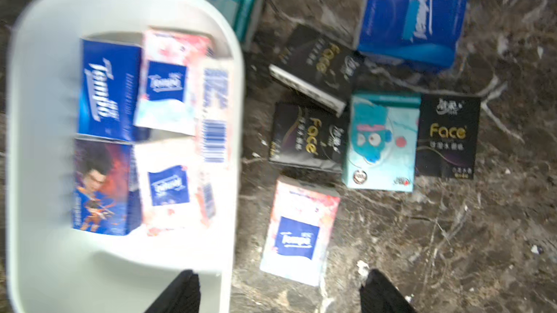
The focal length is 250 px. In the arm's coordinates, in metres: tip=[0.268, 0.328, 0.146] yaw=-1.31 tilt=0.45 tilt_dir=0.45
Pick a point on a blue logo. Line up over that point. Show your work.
Blue logo: at (299, 232)
Spot straight below the gripper: (289, 201)
Offset right in the image: about 0.008 m
Offset up in the image: about -0.023 m
Image right, in the arm's axes = (cos(yaw), sin(yaw)) = (cos(-1.31), sin(-1.31)) = (0.258, -0.966)
Image up, in the arm's axes = (-sin(yaw), cos(yaw)) = (0.966, 0.258)
Move = offset right * image right + offset up * image up = 0.008 * (0.258, -0.966) + (-0.023) * (0.966, 0.258) = (-0.020, -0.014) m
Target = tip + move = (0.268, 0.328) + (-0.020, -0.014) = (0.248, 0.314) m
Length of the move = sqrt((-0.020)^2 + (-0.014)^2) = 0.024 m
Lined up before moving (within 0.02 m)? 0.024 >= 0.02, so no
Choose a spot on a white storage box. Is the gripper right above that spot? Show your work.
White storage box: at (43, 103)
Spot straight below the gripper: (289, 201)
Offset right in the image: about -0.187 m
Offset up in the image: about 0.073 m
Image right, in the arm's axes = (cos(yaw), sin(yaw)) = (cos(-1.31), sin(-1.31)) = (0.258, -0.966)
Image up, in the arm's axes = (-sin(yaw), cos(yaw)) = (0.966, 0.258)
Move = offset right * image right + offset up * image up = -0.187 * (0.258, -0.966) + 0.073 * (0.966, 0.258) = (0.022, 0.199) m
Target = tip + move = (0.268, 0.328) + (0.022, 0.199) = (0.290, 0.527) m
Length of the move = sqrt(0.022^2 + 0.199^2) = 0.200 m
Lined up (within 0.02 m)? 0.200 >= 0.02, so no
